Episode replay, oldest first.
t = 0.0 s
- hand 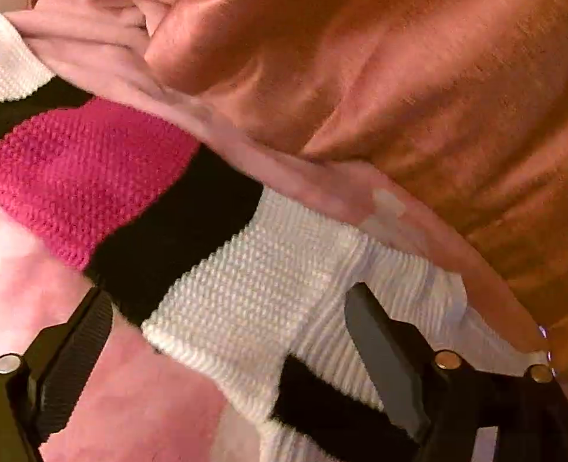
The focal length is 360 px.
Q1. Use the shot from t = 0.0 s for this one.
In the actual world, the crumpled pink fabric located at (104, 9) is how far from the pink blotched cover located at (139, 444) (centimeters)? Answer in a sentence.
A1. The direct distance between the crumpled pink fabric located at (104, 9) and the pink blotched cover located at (139, 444) works out to 32.7 centimeters.

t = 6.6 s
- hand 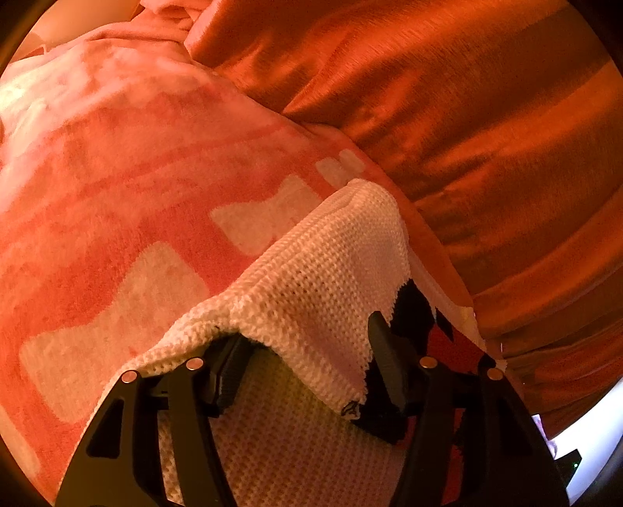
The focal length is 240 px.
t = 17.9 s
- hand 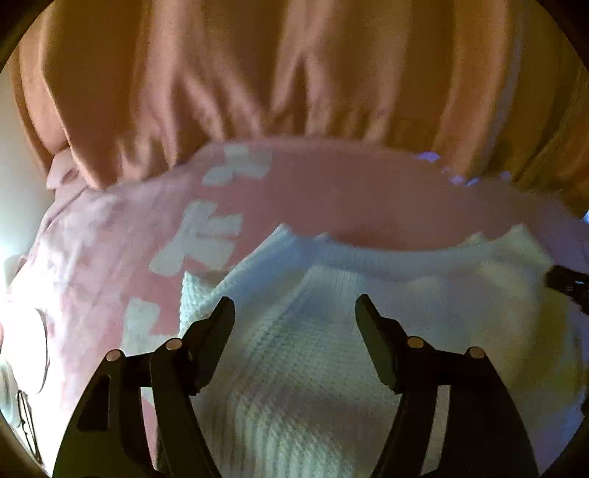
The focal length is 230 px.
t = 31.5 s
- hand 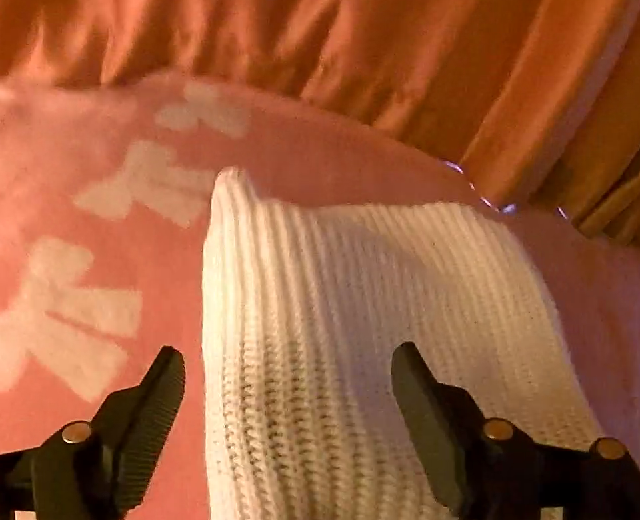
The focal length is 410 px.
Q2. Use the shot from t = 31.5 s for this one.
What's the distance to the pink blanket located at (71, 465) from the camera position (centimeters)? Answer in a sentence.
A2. Along the camera's viewing axis, the pink blanket located at (71, 465) is 6.0 centimeters out.

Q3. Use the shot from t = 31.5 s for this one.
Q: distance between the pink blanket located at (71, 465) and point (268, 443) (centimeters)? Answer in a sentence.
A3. The vector from the pink blanket located at (71, 465) to point (268, 443) has a length of 7.7 centimeters.

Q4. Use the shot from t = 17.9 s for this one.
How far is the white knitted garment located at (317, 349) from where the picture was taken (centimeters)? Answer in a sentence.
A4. Along the camera's viewing axis, the white knitted garment located at (317, 349) is 13.7 centimeters out.

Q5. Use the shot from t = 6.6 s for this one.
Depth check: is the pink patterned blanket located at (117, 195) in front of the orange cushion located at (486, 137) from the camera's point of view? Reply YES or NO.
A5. YES

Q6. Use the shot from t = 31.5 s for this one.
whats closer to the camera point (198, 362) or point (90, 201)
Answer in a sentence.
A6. Of the two, point (198, 362) and point (90, 201), the one nearest the camera is point (198, 362).

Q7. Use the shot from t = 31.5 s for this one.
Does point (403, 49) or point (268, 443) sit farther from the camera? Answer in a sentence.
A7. From the camera's viewpoint, the farther of point (403, 49) and point (268, 443) is point (403, 49).

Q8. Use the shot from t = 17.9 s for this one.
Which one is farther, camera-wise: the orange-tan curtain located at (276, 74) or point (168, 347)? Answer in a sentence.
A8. Depth comparison of the orange-tan curtain located at (276, 74) and point (168, 347): the farther is the orange-tan curtain located at (276, 74).

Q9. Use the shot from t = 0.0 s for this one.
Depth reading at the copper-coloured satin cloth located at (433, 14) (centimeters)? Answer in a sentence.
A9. Seen from the camera, the copper-coloured satin cloth located at (433, 14) lies at a depth of 21.6 centimeters.

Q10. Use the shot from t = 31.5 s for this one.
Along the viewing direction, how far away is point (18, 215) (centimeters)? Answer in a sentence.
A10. The z-distance from the camera to point (18, 215) is 22.3 centimeters.

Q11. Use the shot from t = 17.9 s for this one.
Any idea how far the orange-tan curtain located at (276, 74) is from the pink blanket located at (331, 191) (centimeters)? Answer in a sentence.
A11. The distance separating the orange-tan curtain located at (276, 74) and the pink blanket located at (331, 191) is roughly 17.2 centimeters.

